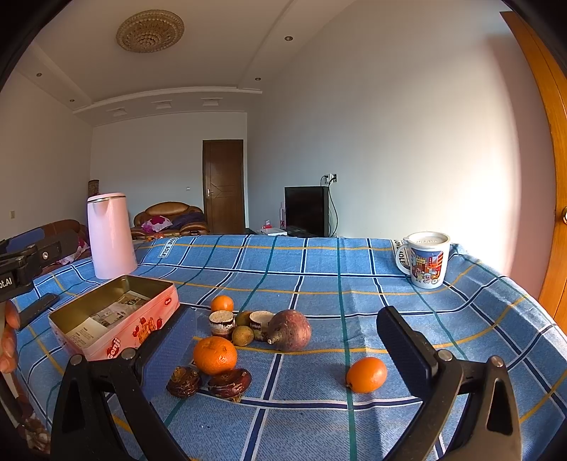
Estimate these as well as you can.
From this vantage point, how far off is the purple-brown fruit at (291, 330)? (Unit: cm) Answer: The camera is 22.1 cm from the purple-brown fruit at (291, 330).
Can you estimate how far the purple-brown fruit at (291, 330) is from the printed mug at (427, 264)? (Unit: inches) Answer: My estimate is 11.7 in.
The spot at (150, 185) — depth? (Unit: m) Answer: 3.634 m from the camera.
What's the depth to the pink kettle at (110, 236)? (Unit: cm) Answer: Looks like 41.5 cm.
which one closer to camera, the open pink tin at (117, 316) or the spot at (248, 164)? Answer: It's the open pink tin at (117, 316).
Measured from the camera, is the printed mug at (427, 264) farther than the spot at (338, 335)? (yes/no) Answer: Yes.
